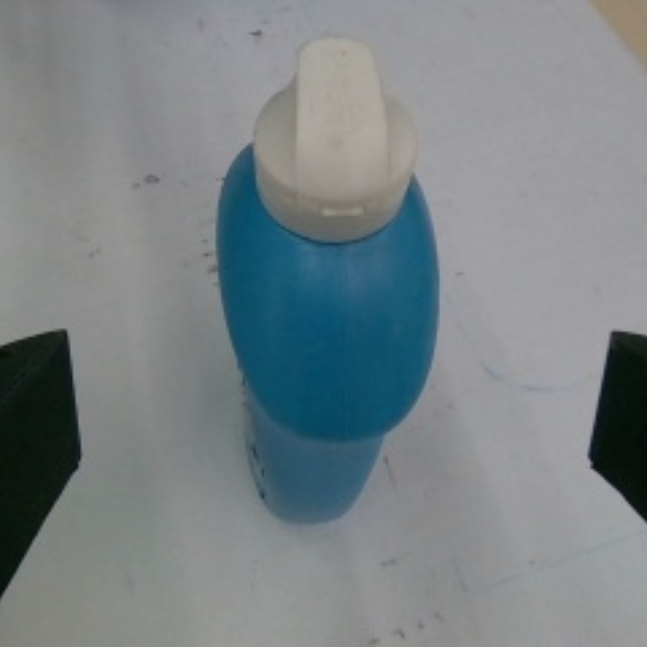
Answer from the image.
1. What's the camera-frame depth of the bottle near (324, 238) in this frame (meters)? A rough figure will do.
Roughly 0.12 m from the viewpoint.
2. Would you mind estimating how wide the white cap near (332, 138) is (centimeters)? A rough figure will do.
Roughly 3 cm.
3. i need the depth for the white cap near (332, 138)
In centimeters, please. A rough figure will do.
I'd say 11 cm.
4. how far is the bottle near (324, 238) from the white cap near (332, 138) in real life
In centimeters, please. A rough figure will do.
~2 cm
